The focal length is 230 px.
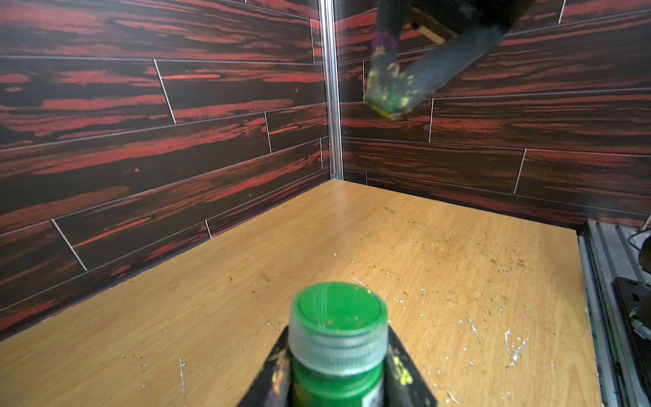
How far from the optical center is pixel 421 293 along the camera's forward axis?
0.377 metres

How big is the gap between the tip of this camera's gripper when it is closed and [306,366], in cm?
3.2

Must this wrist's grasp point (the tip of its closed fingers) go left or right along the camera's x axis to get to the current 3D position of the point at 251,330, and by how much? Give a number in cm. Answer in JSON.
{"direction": "left", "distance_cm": 12.2}

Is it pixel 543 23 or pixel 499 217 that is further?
pixel 499 217

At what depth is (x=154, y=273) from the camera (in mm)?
471

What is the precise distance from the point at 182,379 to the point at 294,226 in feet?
1.170

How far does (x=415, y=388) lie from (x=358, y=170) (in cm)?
83.4

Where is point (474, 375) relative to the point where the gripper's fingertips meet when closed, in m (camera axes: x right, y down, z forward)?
(0.165, 0.136, 0.171)

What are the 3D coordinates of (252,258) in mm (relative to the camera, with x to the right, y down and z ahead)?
(-175, 107, 495)

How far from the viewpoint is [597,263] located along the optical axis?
39.4 centimetres

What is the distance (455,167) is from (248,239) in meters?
0.589

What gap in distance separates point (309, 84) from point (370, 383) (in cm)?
79.4

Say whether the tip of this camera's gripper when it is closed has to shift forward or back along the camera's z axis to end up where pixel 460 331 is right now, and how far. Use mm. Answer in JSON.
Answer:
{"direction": "forward", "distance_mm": 220}

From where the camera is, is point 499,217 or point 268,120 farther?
point 268,120

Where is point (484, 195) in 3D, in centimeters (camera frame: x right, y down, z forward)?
(41.3, -2.6, 62.4)

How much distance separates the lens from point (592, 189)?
19.05 inches

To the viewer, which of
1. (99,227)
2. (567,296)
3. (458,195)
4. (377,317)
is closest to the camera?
(377,317)

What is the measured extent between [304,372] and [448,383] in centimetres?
28.4

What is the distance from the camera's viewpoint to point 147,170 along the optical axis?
1.507 feet

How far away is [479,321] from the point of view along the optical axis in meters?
0.326

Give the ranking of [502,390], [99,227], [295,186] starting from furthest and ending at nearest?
1. [295,186]
2. [99,227]
3. [502,390]

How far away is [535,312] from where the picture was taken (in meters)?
0.331

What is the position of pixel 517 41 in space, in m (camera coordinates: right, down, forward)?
(0.389, -0.327, 0.481)

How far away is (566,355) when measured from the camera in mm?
278

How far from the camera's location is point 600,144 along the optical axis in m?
0.455

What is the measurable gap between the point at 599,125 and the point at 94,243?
3.269 feet

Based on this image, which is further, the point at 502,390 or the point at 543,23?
the point at 543,23
